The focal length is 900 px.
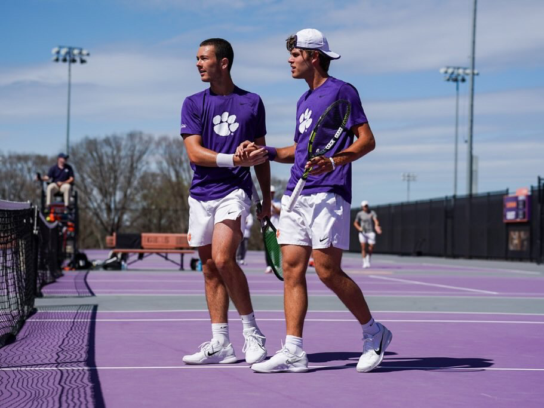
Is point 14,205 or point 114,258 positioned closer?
point 14,205

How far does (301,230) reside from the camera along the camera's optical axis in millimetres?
5733

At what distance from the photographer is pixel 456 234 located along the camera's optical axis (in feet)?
124

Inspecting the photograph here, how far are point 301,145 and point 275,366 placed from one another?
1.42m

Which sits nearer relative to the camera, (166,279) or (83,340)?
(83,340)

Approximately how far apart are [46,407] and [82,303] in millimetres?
6669

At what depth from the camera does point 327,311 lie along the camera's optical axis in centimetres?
1014

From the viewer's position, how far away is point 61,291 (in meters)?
13.4

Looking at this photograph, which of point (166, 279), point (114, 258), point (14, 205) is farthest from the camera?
point (114, 258)

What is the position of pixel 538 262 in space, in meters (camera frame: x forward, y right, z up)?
(29.65, 8.78, -1.92)

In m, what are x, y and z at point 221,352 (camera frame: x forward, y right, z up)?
(6.05, -0.34, -1.00)

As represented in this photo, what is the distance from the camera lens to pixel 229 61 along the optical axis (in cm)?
625

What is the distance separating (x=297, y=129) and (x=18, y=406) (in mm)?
2548

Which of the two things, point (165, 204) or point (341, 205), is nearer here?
point (341, 205)

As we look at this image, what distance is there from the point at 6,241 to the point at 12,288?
36.0 inches

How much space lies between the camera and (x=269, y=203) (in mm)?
6367

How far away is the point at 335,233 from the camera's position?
5654 millimetres

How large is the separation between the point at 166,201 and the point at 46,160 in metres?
10.4

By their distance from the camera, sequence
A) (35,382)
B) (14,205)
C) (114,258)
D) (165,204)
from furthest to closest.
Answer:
(165,204) > (114,258) > (14,205) > (35,382)

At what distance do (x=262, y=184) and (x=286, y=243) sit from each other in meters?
0.62

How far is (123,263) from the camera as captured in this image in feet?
74.2

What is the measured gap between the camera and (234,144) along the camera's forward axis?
6115 millimetres

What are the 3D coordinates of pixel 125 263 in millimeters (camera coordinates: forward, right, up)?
(22599, -3671, -1492)
